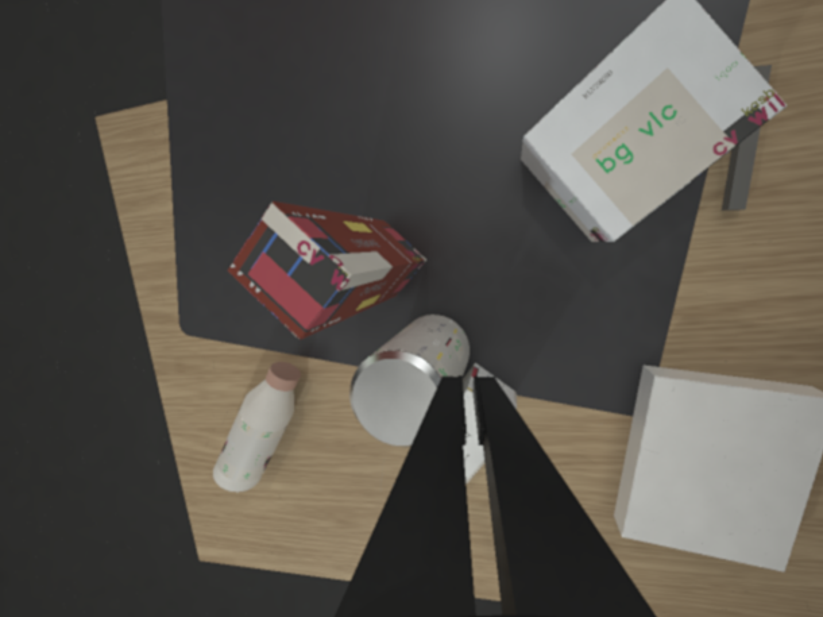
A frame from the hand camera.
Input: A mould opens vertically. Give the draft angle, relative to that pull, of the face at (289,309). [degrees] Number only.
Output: 90
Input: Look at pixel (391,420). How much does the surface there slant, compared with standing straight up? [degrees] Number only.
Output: 90
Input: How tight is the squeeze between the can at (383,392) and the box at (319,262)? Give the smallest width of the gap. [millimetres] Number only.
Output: 29
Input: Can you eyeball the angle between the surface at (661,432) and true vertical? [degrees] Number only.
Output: 90
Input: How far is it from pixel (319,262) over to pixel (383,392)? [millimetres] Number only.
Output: 92
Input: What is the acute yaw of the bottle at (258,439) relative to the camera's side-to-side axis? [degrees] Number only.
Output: 61
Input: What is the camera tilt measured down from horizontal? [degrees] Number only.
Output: 71
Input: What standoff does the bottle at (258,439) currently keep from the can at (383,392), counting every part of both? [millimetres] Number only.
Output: 105
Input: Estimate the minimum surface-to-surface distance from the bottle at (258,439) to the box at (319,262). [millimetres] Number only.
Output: 125
